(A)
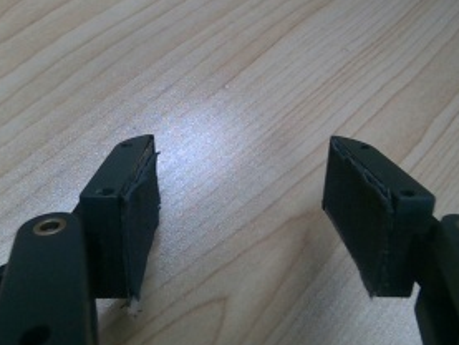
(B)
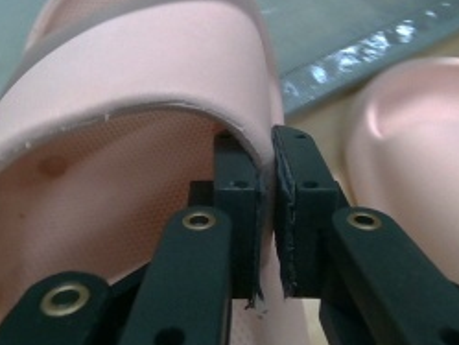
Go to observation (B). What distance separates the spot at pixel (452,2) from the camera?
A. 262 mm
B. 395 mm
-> A
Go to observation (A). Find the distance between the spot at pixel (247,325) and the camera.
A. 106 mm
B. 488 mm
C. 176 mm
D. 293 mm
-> A
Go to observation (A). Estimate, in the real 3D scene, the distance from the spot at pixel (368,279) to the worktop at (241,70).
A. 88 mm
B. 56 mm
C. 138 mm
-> A
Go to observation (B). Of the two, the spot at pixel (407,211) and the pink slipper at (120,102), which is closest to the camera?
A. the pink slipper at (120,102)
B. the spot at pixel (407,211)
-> A
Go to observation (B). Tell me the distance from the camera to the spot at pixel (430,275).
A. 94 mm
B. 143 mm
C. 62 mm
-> C
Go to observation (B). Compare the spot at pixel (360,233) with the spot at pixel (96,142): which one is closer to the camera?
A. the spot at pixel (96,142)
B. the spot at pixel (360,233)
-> B
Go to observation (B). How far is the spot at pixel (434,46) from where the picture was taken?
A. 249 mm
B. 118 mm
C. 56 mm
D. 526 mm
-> A
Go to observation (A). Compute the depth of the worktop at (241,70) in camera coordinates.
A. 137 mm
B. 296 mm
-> A
